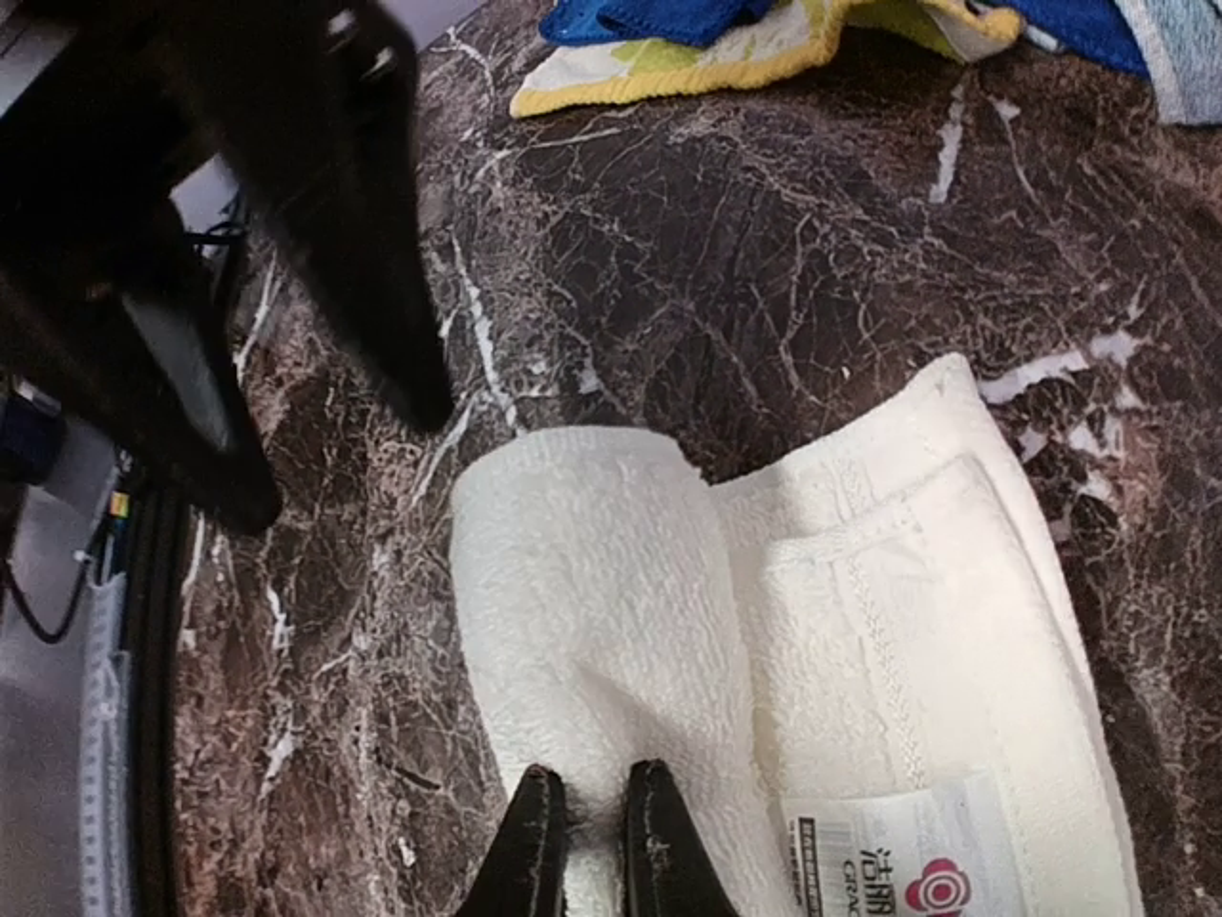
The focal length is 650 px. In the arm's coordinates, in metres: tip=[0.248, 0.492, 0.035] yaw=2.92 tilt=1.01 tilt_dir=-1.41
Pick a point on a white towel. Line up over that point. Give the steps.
White towel: at (902, 616)
Where the gripper would land: (595, 791)
Error right in the picture ~ 0.047 m
Error up in the picture ~ 0.026 m
Picture right, in the arm's axes = (cos(yaw), sin(yaw)) = (cos(2.92), sin(2.92)) = (-0.976, 0.220)
Picture up, in the arm's axes = (-sin(yaw), cos(yaw)) = (-0.220, -0.976)
Move = error right * picture right + error up * picture up = 0.047 * (-0.976, 0.220) + 0.026 * (-0.220, -0.976) = (-0.052, -0.015) m
Goal = tip + move = (0.248, 0.492) + (-0.052, -0.015) = (0.196, 0.477) m
Length of the move = sqrt((-0.052)**2 + (-0.015)**2) = 0.054 m
Already lined up (within 0.02 m)? 0.054 >= 0.02, so no
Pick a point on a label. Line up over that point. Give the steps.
Label: at (927, 851)
Where the gripper would land: (595, 791)
Error right in the picture ~ 0.048 m
Error up in the picture ~ -0.014 m
Picture right, in the arm's axes = (cos(yaw), sin(yaw)) = (cos(2.92), sin(2.92)) = (-0.976, 0.220)
Picture up, in the arm's axes = (-sin(yaw), cos(yaw)) = (-0.220, -0.976)
Move = error right * picture right + error up * picture up = 0.048 * (-0.976, 0.220) + (-0.014) * (-0.220, -0.976) = (-0.044, 0.024) m
Goal = tip + move = (0.248, 0.492) + (-0.044, 0.024) = (0.204, 0.516) m
Length of the move = sqrt((-0.044)**2 + 0.024**2) = 0.050 m
Already lined up (within 0.02 m)? 0.050 >= 0.02, so no
